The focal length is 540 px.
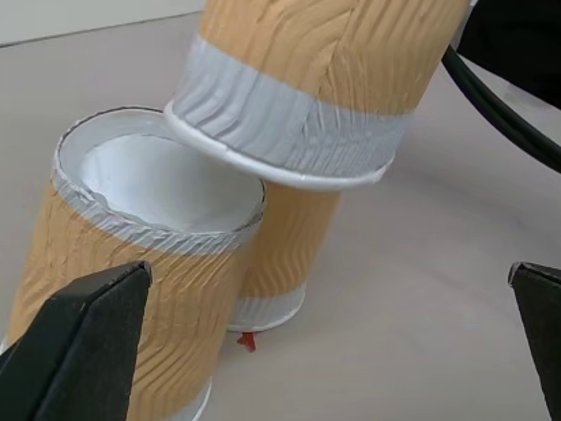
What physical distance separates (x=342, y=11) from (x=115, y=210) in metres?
0.07

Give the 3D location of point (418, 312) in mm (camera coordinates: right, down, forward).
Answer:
(79, 59, 305)

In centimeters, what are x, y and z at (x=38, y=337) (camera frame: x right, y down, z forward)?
(-3.1, 1.6, 6.8)

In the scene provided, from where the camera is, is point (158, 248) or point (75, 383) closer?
point (75, 383)

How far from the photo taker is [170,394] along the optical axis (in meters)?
0.16

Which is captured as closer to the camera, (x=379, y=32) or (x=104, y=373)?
(x=104, y=373)

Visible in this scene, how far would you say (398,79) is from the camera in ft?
0.46

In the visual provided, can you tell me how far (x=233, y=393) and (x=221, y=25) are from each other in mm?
142

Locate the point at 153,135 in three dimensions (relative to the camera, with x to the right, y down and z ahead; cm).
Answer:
(-3.4, -2.0, 14.4)

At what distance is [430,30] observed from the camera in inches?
5.33

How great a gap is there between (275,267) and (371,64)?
4.03 inches

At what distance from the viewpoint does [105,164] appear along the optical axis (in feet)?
0.43

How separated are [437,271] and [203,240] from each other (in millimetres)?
243

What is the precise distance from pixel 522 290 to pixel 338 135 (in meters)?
0.06

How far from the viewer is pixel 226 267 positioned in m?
0.14

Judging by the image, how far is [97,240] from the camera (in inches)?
5.00

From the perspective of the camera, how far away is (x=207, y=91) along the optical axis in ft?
0.44

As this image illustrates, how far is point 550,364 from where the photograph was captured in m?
0.09

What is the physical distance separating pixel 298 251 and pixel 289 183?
0.250ft

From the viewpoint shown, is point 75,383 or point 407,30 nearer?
point 75,383

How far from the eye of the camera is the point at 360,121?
140mm
